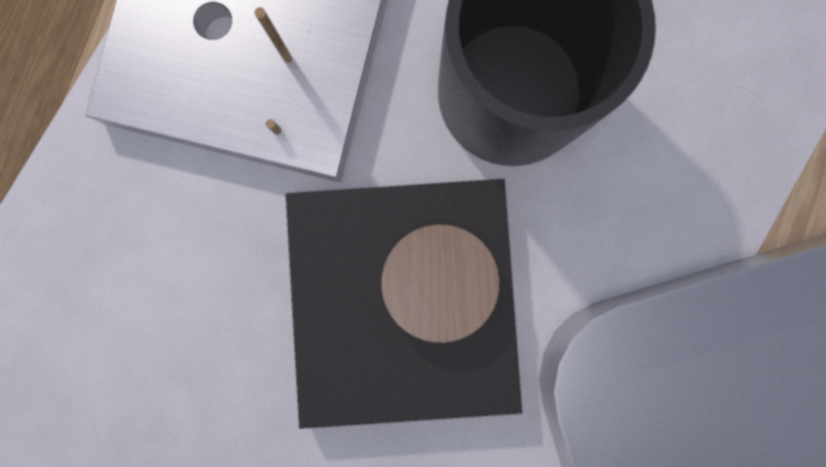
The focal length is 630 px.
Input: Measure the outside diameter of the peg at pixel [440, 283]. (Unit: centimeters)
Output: about 5.2 centimetres
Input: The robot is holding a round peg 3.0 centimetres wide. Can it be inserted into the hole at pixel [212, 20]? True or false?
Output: false
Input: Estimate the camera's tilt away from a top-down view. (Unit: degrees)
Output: about 3°
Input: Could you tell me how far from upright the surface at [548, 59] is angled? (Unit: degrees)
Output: about 90°
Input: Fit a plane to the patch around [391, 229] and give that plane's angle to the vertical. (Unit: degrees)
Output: about 90°
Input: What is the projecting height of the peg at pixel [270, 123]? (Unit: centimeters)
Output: about 1.5 centimetres
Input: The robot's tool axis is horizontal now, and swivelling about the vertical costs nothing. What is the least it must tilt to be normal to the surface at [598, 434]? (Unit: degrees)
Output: about 90°
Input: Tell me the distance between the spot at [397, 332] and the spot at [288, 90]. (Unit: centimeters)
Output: about 12.6 centimetres
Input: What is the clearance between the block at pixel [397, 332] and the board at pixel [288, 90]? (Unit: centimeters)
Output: about 0.6 centimetres
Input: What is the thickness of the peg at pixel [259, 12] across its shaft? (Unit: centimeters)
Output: about 0.5 centimetres
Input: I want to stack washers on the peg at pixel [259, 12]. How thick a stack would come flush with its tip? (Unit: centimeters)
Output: about 5.5 centimetres
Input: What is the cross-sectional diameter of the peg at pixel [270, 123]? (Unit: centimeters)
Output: about 0.4 centimetres
